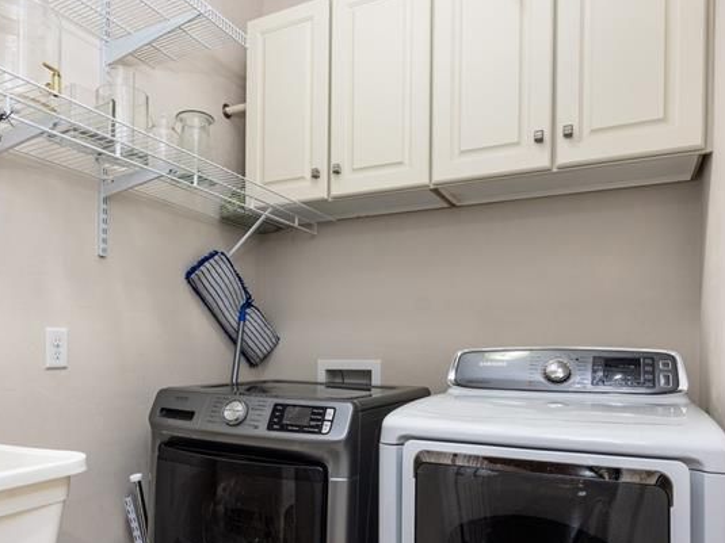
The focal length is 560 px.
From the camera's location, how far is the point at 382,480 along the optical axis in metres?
1.27

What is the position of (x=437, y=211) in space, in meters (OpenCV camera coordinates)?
(0.28, -0.22, 2.27)

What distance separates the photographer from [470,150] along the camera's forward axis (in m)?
1.84

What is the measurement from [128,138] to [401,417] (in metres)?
1.07

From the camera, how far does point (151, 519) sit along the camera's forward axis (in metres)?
1.60

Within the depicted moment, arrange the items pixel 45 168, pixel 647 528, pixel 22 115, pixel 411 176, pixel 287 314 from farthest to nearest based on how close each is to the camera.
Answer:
pixel 287 314 > pixel 411 176 > pixel 45 168 > pixel 22 115 > pixel 647 528

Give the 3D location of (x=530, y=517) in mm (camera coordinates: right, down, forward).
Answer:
(344, 520, 1149)

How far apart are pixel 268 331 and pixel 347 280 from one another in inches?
16.4

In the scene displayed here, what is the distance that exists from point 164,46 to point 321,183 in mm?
725

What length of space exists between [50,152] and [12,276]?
0.38 m

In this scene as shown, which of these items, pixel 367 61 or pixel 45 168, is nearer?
pixel 45 168

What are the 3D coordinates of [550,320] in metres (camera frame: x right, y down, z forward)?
(0.66, 0.19, 2.05)

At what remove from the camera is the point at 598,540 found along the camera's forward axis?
1.10m

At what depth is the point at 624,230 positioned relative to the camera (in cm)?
201

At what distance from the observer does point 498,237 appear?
217 centimetres

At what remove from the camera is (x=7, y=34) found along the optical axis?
1.39 metres

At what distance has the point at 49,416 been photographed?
1.52 m

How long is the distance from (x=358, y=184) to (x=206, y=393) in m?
0.89

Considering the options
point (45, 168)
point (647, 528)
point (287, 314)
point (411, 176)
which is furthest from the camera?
point (287, 314)

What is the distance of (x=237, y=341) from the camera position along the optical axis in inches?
85.7

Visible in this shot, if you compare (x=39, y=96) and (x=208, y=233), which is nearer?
(x=39, y=96)

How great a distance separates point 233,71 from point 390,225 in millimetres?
1000

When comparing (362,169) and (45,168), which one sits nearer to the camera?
(45,168)
